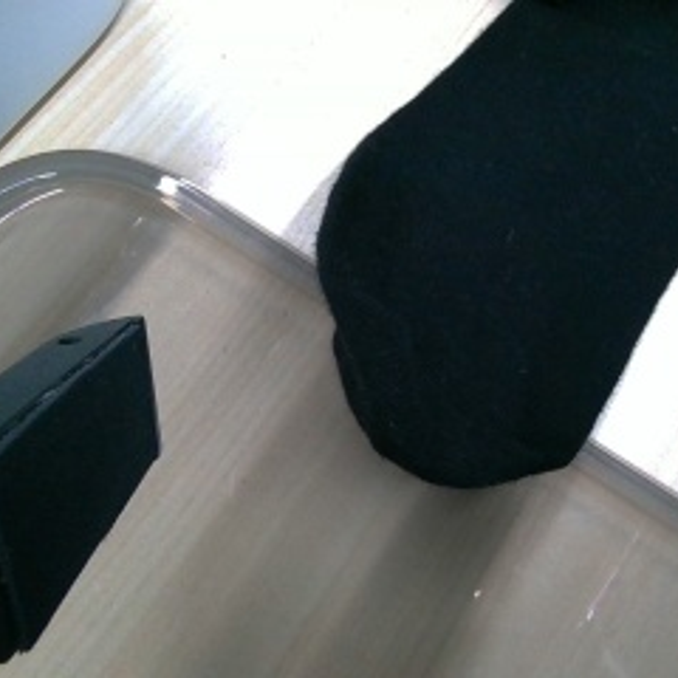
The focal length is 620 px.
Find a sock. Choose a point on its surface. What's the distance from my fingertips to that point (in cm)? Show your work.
Where the fingertips would meet: pixel (461, 379), depth: about 11.4 cm
Sock: pixel (526, 196), depth: about 15.8 cm
Forward = object depth - fingertip depth = 15.8 - 11.4 = 4.4 cm
Right of the fingertips: about 2.1 cm
Down from the fingertips: about -4.4 cm
Distance = sqrt(forward^2 + right^2 + down^2) = sqrt(4.4^2 + 2.1^2 + (-4.4)^2) = 6.6 cm
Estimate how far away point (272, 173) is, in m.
0.149
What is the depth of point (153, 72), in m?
0.150
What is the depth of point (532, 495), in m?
0.140
